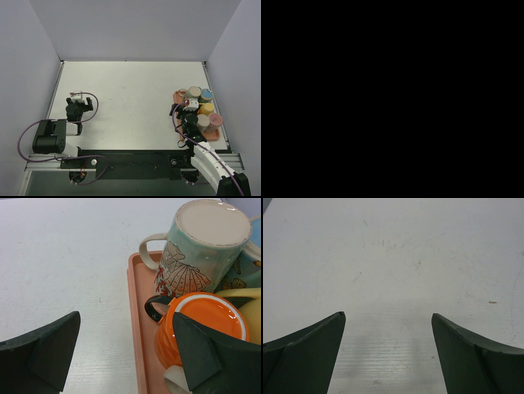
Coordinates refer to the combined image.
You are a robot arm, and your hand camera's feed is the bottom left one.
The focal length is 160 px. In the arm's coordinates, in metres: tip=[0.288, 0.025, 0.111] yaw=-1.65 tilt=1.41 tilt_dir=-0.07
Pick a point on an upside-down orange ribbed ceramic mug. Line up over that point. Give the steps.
Upside-down orange ribbed ceramic mug: at (208, 314)
Spot straight below the gripper: (131, 346)
Gap right in the image: about 0.083 m
Gap up in the image: about 0.009 m
Image right, in the arm's axes = (cos(yaw), sin(yaw)) = (cos(-1.65), sin(-1.65)) = (-0.079, -0.997)
Image up, in the arm's axes = (-sin(yaw), cos(yaw)) = (0.997, -0.079)
Move = gap right * image right + gap up * image up = 0.083 * (-0.079, -0.997) + 0.009 * (0.997, -0.079) = (0.002, -0.083) m
New position = tip + move = (0.288, 0.025) + (0.002, -0.083) = (0.290, -0.058) m
Length of the move = sqrt(0.002^2 + (-0.083)^2) = 0.083 m
Lined up already (within 0.02 m)? 0.083 >= 0.02, so no
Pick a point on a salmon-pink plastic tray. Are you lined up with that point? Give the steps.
Salmon-pink plastic tray: at (134, 320)
Spot straight below the gripper: (131, 346)
Gap right in the image: about 0.005 m
Gap up in the image: about 0.031 m
Image right, in the arm's axes = (cos(yaw), sin(yaw)) = (cos(-1.65), sin(-1.65)) = (-0.079, -0.997)
Image up, in the arm's axes = (-sin(yaw), cos(yaw)) = (0.997, -0.079)
Move = gap right * image right + gap up * image up = 0.005 * (-0.079, -0.997) + 0.031 * (0.997, -0.079) = (0.031, -0.007) m
New position = tip + move = (0.288, 0.025) + (0.031, -0.007) = (0.319, 0.018) m
Length of the move = sqrt(0.031^2 + (-0.007)^2) = 0.032 m
Lined up (within 0.02 m)? 0.032 >= 0.02, so no
